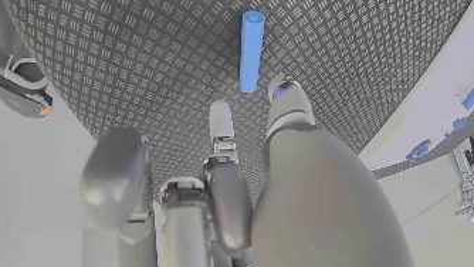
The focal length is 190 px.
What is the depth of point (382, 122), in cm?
27.8
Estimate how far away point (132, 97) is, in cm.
13.2
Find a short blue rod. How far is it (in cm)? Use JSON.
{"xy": [251, 50], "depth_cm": 11.9}
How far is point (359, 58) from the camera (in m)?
0.162
